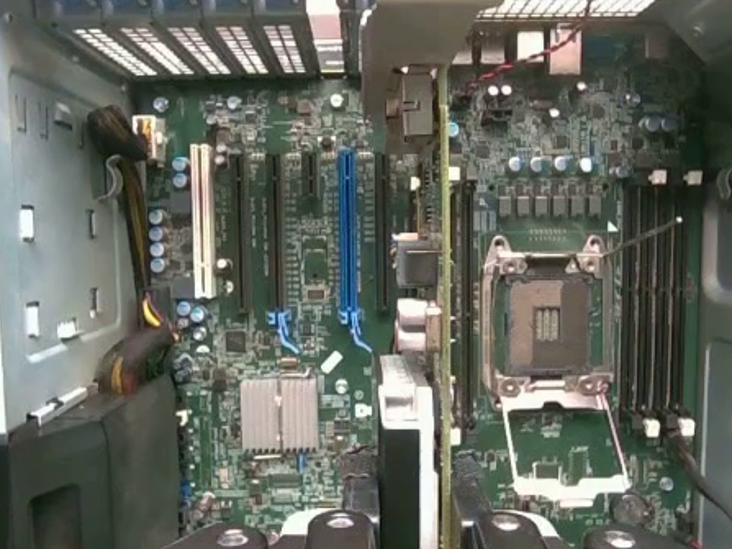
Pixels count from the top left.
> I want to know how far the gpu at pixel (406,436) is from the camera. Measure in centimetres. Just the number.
12.4
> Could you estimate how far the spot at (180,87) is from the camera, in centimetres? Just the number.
36.8
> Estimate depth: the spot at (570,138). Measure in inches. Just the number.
14.6
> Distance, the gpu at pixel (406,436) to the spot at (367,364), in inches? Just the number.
10.1
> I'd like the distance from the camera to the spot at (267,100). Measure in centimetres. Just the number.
36.9
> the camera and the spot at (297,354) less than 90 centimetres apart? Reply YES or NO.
YES.
